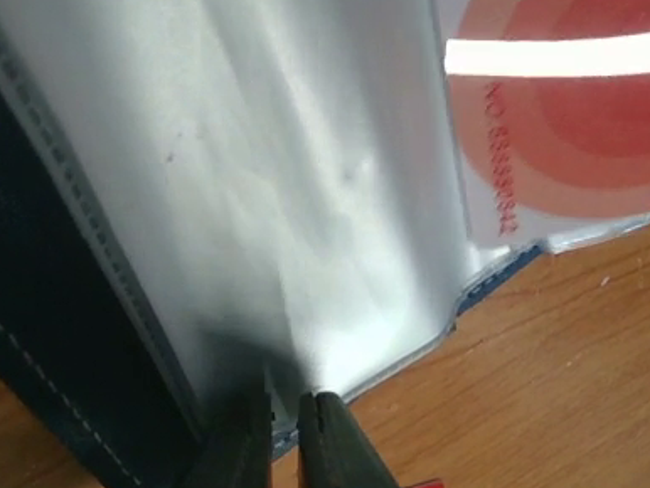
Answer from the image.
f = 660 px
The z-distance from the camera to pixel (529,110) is 9.5 centimeters.
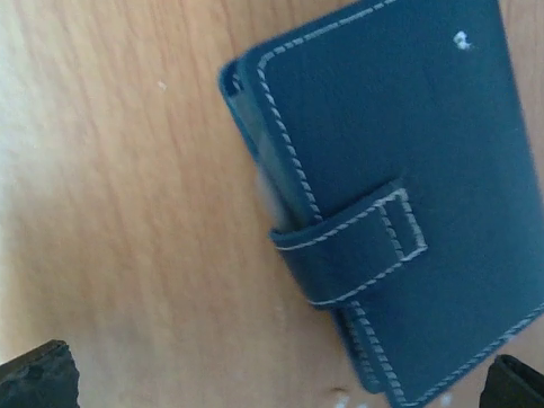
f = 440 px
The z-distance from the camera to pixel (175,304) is 12.1 centimeters.
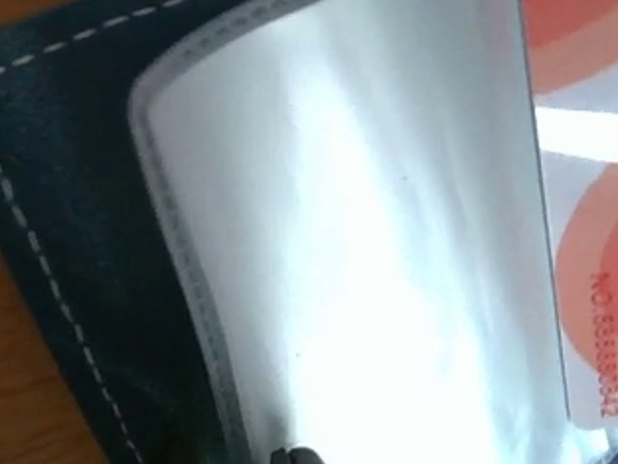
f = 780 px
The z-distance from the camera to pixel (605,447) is 13.3 centimeters.
